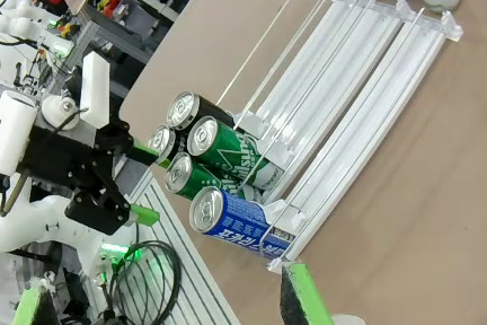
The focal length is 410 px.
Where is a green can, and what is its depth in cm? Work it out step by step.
Pixel: (227, 150)
Endpoints: (227, 171), (245, 135)
Size in pixels = sqrt((245 - 227)^2 + (171 - 135)^2) = 40 px
True size: about 5.1 cm
Depth = focal length * true size / size in pixels = 410 * 5.1 / 40 = 52.3 cm
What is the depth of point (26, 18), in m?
2.479
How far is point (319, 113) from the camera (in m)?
0.538
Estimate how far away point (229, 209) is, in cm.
42.3
